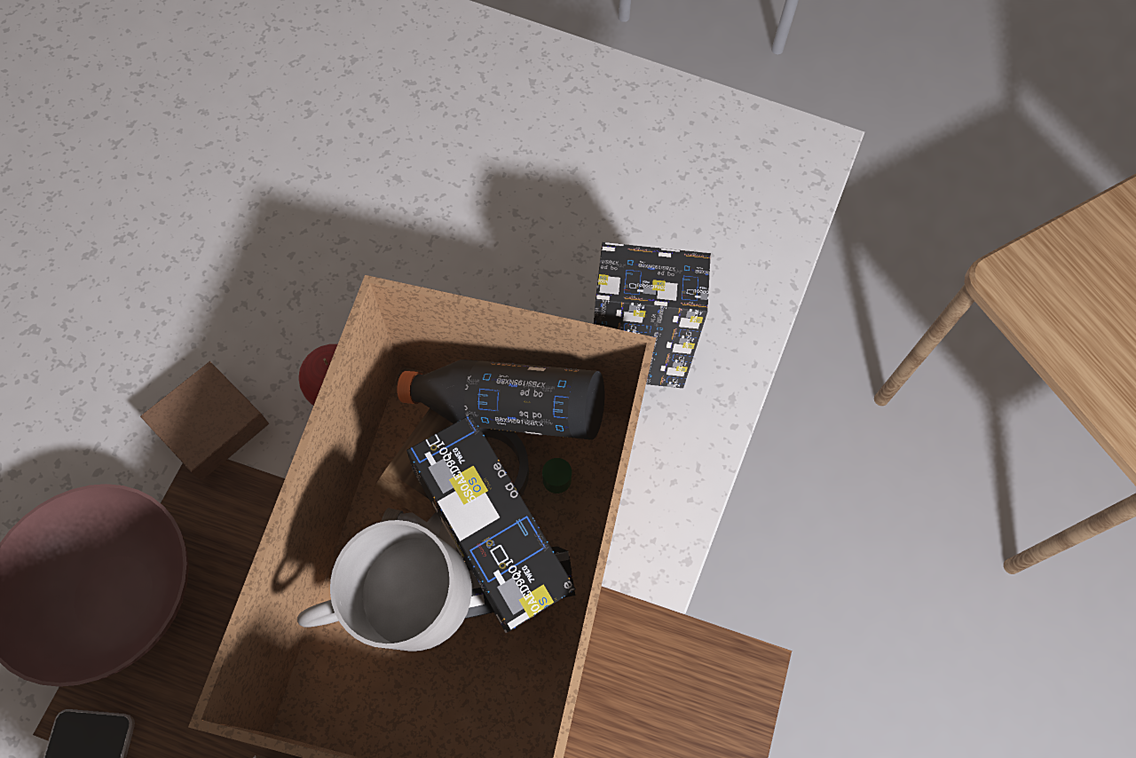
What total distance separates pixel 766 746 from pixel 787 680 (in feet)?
2.626

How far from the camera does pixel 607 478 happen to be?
2.882 ft

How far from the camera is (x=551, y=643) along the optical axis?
811 mm

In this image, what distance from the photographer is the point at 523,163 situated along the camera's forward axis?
3.427 feet

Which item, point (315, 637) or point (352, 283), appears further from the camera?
point (352, 283)

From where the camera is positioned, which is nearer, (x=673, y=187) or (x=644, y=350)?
(x=644, y=350)

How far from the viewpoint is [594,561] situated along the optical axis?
0.844m

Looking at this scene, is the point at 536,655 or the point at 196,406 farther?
the point at 196,406

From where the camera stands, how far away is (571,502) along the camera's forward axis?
86.8 centimetres

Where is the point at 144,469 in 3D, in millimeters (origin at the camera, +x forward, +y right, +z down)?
(880, -419, 89)

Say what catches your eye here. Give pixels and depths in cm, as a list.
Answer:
- box (205,421): 87.1 cm
- cap (556,475): 85.4 cm

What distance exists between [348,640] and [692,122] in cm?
70.2

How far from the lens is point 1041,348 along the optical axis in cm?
128.7

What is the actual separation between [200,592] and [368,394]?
24.1 cm

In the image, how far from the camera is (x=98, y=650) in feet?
2.618

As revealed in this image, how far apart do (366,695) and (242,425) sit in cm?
28.5

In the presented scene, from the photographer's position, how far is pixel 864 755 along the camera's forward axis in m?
1.480

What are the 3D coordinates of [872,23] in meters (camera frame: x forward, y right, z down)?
(2.179, 0.747, -0.871)
